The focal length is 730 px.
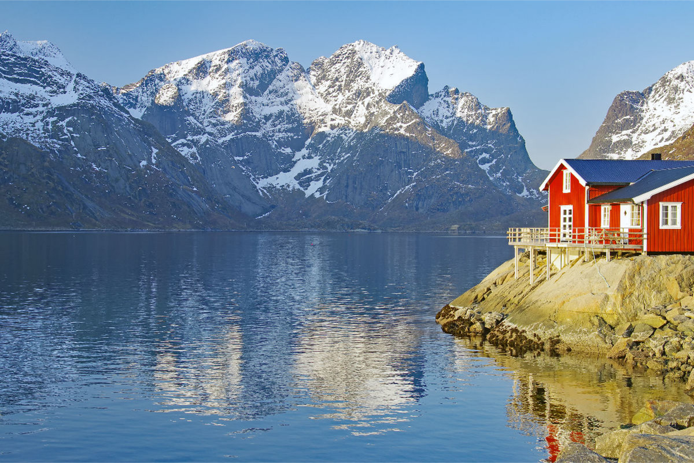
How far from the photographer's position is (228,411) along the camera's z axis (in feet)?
116

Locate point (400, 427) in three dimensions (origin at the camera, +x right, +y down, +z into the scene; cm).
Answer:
(246, 901, 3341)

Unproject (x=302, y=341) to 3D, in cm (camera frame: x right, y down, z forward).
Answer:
(-342, 835, 5531)

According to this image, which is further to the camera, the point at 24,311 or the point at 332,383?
the point at 24,311

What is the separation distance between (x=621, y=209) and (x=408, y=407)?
27829 millimetres

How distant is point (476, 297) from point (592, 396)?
2737 cm

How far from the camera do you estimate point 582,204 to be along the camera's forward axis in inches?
2325

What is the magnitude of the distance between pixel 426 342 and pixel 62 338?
27329 millimetres

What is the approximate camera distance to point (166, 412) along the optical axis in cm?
3534

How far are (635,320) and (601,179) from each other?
15.2 meters

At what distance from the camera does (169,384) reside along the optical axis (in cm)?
4072

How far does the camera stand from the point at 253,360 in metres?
47.9

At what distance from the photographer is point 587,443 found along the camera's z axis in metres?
30.3

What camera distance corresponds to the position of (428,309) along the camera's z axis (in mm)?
73312

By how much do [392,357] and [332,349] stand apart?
5230mm

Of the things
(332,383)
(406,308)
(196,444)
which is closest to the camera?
(196,444)

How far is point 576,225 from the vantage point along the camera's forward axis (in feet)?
195

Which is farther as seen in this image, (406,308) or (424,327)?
(406,308)

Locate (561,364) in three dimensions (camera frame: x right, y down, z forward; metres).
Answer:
(13.24, 8.18, 44.72)

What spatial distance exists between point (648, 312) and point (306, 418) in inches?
984

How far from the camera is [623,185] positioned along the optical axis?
5825cm

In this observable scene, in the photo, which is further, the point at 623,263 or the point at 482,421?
the point at 623,263

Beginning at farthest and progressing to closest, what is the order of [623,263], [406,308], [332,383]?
[406,308], [623,263], [332,383]
